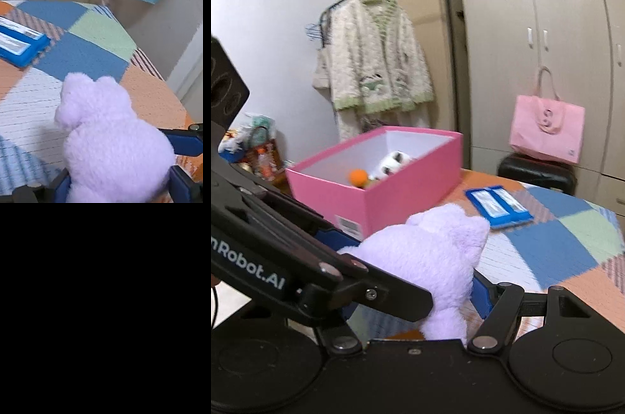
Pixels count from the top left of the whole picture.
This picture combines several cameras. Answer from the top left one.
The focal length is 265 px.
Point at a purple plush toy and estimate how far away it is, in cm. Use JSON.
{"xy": [113, 151], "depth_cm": 14.2}
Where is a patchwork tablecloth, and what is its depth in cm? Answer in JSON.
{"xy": [82, 48], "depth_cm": 43.4}
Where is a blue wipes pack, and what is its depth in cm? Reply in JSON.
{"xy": [5, 38], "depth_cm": 35.9}
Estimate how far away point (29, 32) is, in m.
0.38
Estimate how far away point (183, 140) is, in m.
0.18
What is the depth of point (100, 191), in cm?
13.3
